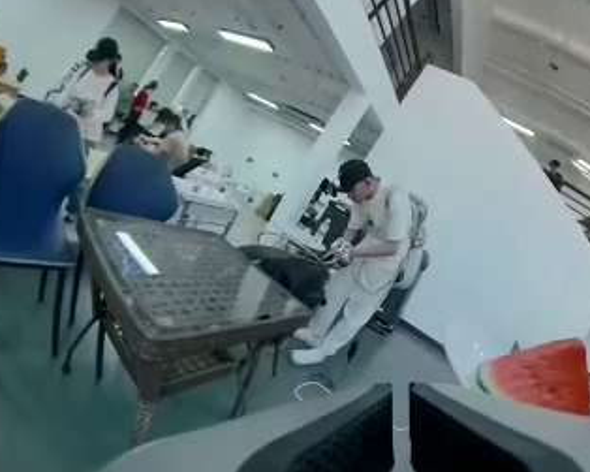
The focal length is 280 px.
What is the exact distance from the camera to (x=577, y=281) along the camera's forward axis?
2.337 metres

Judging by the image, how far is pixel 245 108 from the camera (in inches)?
274.96

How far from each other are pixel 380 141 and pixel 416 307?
242.6 centimetres

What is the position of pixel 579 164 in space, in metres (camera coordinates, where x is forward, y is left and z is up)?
(4.685, -6.963, 1.997)

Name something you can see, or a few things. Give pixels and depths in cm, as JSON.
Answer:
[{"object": "watermelon", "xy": [543, 377], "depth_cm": 11.6}]

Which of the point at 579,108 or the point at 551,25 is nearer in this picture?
the point at 551,25

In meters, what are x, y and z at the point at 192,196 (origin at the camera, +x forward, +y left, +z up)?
(2.438, 0.852, 0.322)

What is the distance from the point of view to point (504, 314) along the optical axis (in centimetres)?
281.7

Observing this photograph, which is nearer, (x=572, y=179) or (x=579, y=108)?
(x=579, y=108)

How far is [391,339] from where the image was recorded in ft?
9.926

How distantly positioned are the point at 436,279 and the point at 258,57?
15.709ft

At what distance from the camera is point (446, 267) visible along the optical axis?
3.259 meters

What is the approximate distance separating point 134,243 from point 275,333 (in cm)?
52.3

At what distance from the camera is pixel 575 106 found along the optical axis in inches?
156.04

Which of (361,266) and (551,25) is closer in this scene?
(361,266)

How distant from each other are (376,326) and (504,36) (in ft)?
21.051

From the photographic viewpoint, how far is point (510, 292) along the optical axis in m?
2.803

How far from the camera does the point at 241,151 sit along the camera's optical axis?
276.05 inches
